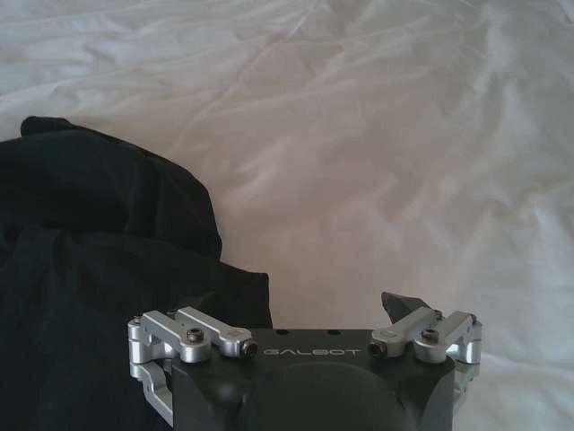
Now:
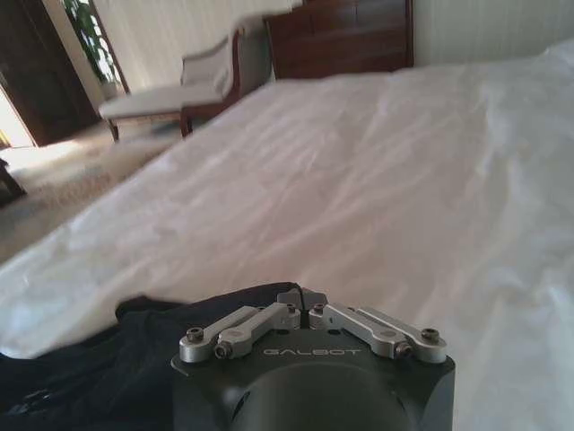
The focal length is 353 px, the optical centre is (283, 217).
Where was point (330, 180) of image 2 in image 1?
[317, 52]
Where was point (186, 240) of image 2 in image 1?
[131, 71]
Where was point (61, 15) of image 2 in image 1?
out of view
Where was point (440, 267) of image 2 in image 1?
[431, 169]
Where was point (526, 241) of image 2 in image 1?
[516, 163]
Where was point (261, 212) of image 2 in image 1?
[232, 64]
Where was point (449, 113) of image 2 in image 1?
[452, 22]
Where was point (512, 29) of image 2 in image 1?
out of view
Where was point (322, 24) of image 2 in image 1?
out of view
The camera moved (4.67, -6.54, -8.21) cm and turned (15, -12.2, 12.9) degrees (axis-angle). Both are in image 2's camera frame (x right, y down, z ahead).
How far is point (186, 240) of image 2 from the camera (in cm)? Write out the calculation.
Match in image 1: (131, 71)
Lens distortion: small
Corrected for the turn = (131, 71) rotated by (-15, 12.2, -12.9) degrees = (204, 201)
Disparity in y = 201 - 240 = -39 px
Pixels from centre = 201 - 217 = -16 px
Depth = (focal length × move down - pixels from centre × move ahead) / disparity = (353 × (-6.54) - (-16) × (-8.21)) / (-39) = (-2308.62 - 131.36) / (-39) = -2439.98 / (-39) = 62.6 cm
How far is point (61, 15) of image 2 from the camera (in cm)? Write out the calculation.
Match in image 1: out of view, so can't triangulate
Estimated depth ≈ 421.8 cm
